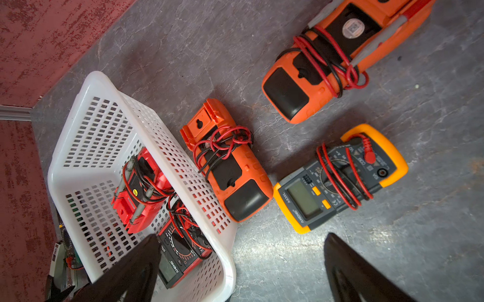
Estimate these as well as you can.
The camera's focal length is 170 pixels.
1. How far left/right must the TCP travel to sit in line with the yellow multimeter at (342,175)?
right 113 mm
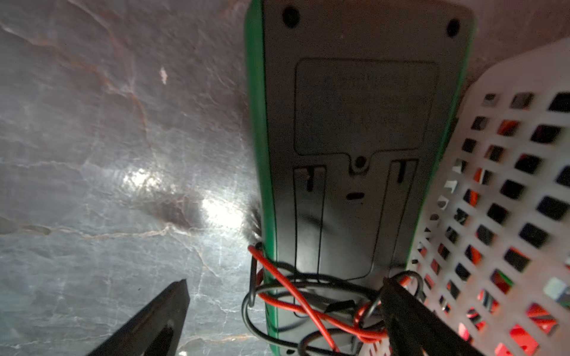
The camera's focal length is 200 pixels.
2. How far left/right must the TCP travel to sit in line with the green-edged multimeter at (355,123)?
right 28 mm
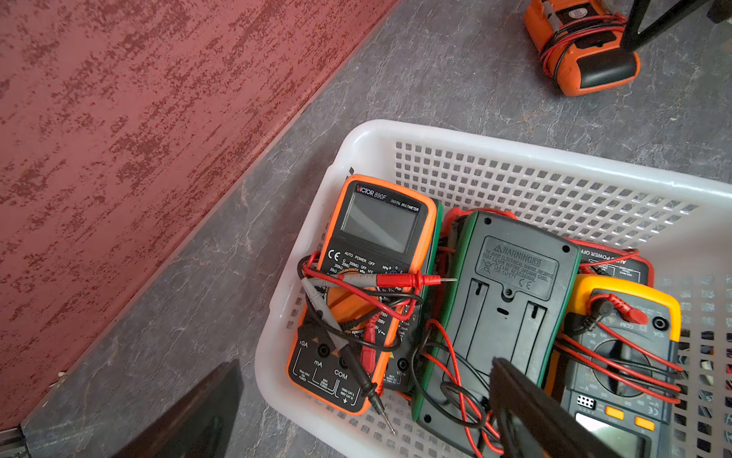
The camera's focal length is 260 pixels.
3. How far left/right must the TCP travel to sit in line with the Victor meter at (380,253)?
right 13 mm
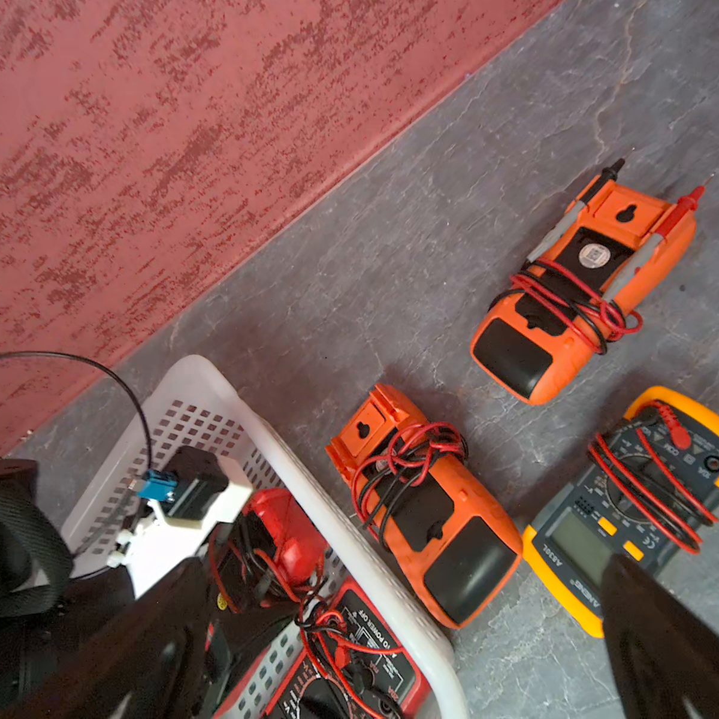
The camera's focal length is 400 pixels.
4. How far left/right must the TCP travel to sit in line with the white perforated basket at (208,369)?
left 165 mm
